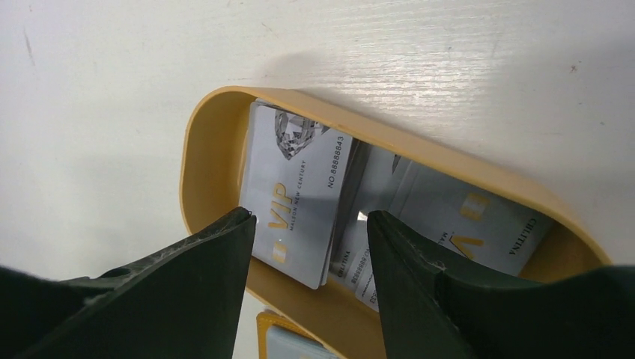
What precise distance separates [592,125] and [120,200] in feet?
1.087

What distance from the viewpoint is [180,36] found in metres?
0.213

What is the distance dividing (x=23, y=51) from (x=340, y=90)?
0.353m

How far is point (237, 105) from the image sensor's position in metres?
0.171

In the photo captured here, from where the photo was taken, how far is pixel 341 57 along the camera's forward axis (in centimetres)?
16.3

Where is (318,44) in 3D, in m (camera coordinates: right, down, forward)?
(0.002, -0.069, 0.167)

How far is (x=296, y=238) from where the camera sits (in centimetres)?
16.8

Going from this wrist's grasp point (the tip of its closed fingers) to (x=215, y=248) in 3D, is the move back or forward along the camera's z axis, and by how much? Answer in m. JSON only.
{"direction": "back", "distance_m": 0.051}

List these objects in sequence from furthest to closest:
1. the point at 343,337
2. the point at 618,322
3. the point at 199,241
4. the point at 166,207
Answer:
1. the point at 166,207
2. the point at 343,337
3. the point at 199,241
4. the point at 618,322

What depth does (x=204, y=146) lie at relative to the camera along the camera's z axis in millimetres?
176

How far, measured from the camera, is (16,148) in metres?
0.380

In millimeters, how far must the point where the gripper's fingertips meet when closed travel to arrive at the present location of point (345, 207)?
25

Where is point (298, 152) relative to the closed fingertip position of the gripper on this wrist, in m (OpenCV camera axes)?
(-0.005, -0.030, 0.007)

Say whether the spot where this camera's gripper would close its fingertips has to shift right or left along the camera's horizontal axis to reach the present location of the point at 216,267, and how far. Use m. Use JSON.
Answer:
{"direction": "left", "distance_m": 0.028}

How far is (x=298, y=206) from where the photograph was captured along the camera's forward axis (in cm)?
16.3

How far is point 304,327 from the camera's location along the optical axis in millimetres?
156

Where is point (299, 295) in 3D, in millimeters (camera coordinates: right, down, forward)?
(-8, 64, 175)

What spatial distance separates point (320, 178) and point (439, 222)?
58 millimetres

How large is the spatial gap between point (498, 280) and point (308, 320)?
114mm

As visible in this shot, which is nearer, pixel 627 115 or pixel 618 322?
pixel 618 322

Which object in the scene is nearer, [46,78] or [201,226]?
[201,226]

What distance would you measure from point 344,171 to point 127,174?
21.8cm

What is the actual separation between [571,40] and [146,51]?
0.249 m

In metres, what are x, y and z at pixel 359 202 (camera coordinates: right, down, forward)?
(0.023, 0.012, 0.163)

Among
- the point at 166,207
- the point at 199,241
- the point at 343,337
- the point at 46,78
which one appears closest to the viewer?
the point at 199,241

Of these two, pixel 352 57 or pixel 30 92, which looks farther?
pixel 30 92

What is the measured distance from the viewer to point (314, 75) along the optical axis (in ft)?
0.565
